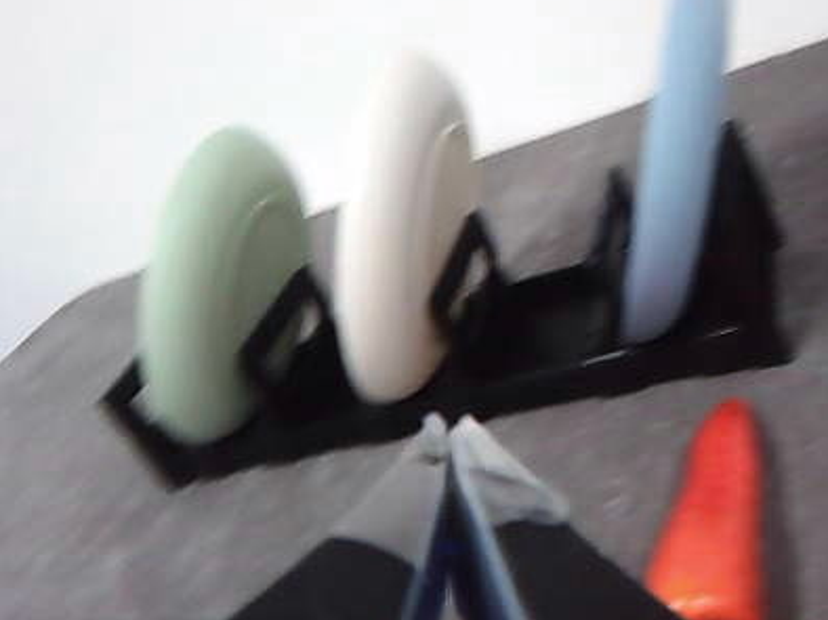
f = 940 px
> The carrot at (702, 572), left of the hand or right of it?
Right.
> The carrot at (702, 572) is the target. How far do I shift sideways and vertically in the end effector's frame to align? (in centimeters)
Right by 9 centimeters, then down by 14 centimeters.
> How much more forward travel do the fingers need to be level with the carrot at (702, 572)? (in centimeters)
Approx. 15 centimeters.
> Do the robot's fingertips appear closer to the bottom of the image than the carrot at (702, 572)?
No.
